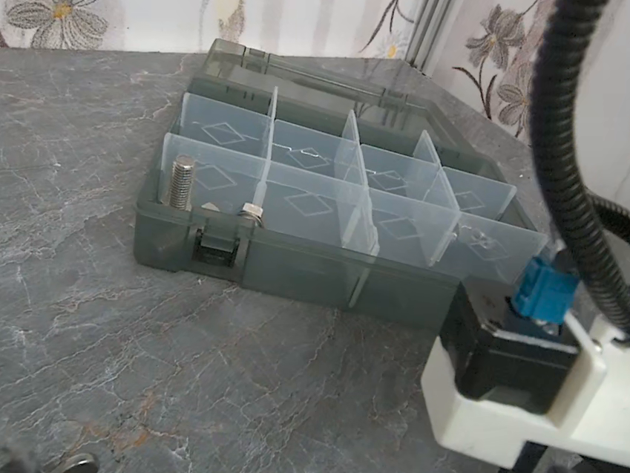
Prompt: In this photo, does the spot at pixel [126, 404] lie less than 7.3 inches from the point the shot was taken from? True or false?
Response: False

Prompt: In this photo, does the spot at pixel [320, 313] lie less than 5.3 inches from the point the shot was taken from? True or false?
Response: False

Prompt: In this photo, does the spot at pixel [352, 161] lie less than 7.2 inches from the point the shot was taken from? True or false?
Response: False

Prompt: In this photo, does the spot at pixel [369, 350] lie less than 30 inches from the point the shot was taken from? True or false?
Response: True

